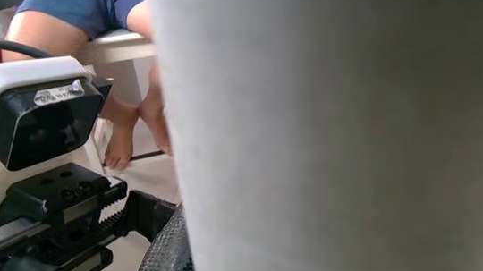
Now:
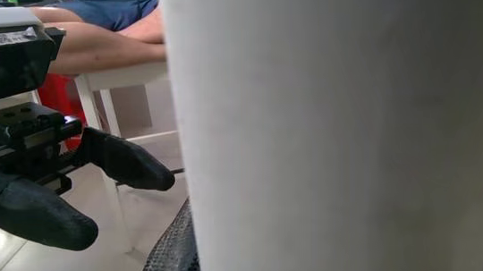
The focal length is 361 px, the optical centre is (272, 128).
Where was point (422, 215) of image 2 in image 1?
out of view
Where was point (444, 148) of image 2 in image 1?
out of view
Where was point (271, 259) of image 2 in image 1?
out of view
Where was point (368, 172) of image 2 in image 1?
out of view
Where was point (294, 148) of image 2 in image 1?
out of view
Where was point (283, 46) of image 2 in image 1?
out of view
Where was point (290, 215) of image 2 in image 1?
out of view
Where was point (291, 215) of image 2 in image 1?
out of view
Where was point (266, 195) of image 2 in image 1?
out of view
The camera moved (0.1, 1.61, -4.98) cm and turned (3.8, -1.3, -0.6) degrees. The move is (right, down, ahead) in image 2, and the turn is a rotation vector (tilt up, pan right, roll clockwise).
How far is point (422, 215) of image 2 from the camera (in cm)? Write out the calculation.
In image 1: out of view, so can't triangulate
Depth by eye ≈ 5.8 cm
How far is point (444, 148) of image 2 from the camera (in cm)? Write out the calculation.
In image 1: out of view, so can't triangulate
Depth by eye ≈ 5.6 cm
